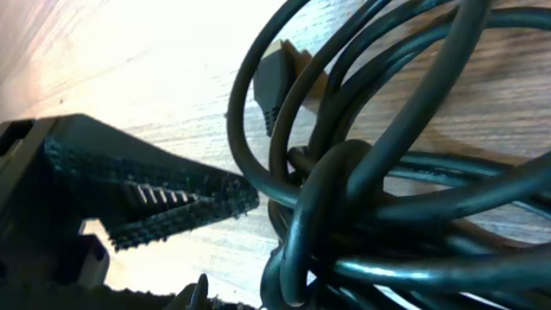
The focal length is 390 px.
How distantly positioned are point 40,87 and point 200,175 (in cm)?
44.4

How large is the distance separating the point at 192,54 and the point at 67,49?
22.4 centimetres

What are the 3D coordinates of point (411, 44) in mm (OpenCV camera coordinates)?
(46, -38, 133)

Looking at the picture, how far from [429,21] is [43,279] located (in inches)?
6.61

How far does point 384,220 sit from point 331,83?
0.277 ft

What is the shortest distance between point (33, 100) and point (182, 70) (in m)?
0.37

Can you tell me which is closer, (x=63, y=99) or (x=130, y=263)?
(x=130, y=263)

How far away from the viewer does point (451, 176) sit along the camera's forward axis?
13.7cm

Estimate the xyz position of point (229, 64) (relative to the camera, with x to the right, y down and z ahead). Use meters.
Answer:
(-0.026, -0.052, 0.221)

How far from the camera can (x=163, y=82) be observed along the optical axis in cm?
27.3

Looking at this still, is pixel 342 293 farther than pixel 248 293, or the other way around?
pixel 248 293

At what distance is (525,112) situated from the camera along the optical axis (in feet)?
0.41

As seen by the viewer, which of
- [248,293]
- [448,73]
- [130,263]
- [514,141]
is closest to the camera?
[448,73]

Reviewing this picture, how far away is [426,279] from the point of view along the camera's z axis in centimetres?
7.2

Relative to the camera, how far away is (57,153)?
0.14 m

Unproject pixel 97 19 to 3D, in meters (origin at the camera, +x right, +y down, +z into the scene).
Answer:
(-0.152, -0.116, 0.325)

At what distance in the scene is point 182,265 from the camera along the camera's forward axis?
12.34 inches

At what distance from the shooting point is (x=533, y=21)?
11.1 centimetres

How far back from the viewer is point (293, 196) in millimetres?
97

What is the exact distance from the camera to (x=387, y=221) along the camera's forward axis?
0.08m

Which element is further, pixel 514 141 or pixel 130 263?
pixel 130 263

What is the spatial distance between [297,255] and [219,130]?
0.17 meters

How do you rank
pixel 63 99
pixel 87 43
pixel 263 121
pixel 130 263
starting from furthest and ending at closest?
1. pixel 63 99
2. pixel 130 263
3. pixel 87 43
4. pixel 263 121
